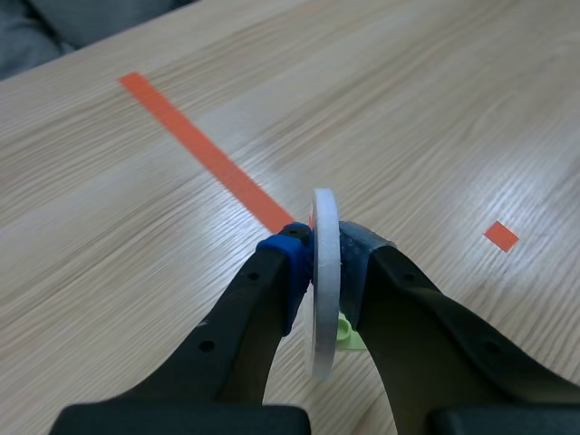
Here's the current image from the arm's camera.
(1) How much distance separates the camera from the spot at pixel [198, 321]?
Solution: 22.3 cm.
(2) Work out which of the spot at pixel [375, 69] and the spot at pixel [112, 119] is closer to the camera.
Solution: The spot at pixel [112, 119].
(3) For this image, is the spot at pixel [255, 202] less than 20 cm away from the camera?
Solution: No.
